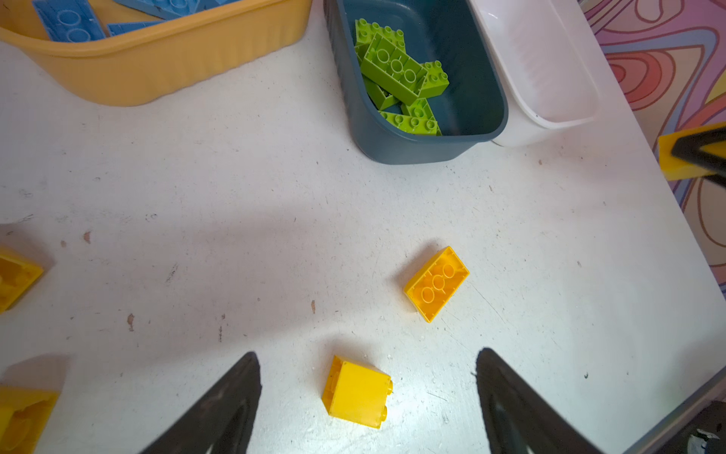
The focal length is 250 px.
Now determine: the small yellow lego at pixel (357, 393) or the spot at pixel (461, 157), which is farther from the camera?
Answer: The spot at pixel (461, 157)
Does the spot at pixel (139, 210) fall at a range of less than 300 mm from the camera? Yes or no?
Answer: Yes
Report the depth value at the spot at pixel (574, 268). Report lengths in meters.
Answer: 0.32 m
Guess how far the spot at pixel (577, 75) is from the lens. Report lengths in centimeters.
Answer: 34 cm
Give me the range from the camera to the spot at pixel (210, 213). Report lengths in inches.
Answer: 8 in
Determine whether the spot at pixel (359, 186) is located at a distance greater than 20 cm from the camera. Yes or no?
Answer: Yes
